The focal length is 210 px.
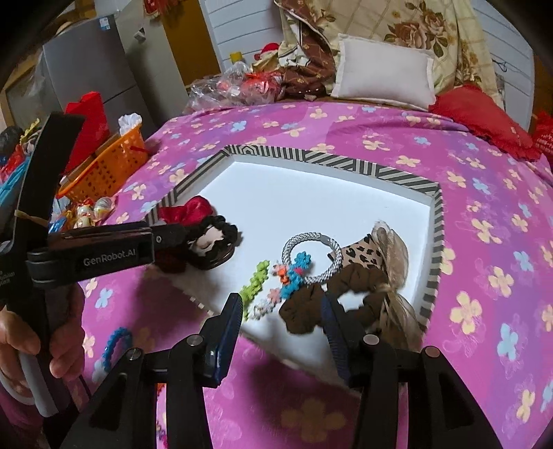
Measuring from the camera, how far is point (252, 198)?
0.28m

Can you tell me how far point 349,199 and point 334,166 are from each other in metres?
0.05

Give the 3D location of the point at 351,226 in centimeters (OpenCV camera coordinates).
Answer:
(7.7, -2.0, 21.6)

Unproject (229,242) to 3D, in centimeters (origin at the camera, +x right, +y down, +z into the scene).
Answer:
(-5.2, -0.3, 22.1)

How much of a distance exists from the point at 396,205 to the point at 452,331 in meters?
0.15

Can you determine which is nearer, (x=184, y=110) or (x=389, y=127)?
(x=389, y=127)

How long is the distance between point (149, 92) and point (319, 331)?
6.240 ft

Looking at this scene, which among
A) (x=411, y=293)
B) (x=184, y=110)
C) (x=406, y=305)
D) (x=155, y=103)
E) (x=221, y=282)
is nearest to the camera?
(x=406, y=305)

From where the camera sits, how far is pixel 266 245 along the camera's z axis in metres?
0.22

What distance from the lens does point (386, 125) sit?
34.5 centimetres

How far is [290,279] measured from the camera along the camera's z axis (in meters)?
0.17

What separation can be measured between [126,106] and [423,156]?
58.46 inches

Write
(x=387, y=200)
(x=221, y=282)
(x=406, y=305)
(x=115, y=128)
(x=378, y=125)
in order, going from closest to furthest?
(x=406, y=305) → (x=221, y=282) → (x=387, y=200) → (x=378, y=125) → (x=115, y=128)

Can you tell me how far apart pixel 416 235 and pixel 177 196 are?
1.034ft

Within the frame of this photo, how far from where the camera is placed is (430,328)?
13.5 cm

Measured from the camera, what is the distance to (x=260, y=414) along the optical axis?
0.406 ft

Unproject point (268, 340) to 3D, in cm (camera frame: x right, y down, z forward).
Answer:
(-0.8, 7.7, 16.1)

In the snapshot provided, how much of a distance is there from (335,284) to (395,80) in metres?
0.80

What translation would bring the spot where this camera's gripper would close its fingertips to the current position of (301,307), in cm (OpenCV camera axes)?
(1.6, 0.9, 2.2)

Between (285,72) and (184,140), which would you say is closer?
(184,140)

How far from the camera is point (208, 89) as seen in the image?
70.0 cm

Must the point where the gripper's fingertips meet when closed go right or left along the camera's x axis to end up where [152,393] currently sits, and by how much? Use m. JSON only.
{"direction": "left", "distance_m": 0.050}

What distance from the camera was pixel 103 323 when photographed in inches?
7.80

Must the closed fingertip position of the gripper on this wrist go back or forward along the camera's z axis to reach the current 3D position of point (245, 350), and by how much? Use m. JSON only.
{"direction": "forward", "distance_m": 0.031}

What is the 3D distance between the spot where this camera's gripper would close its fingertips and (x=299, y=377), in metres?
0.07

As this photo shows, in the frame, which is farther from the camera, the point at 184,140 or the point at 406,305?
the point at 184,140

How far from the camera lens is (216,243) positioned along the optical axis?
21.6cm
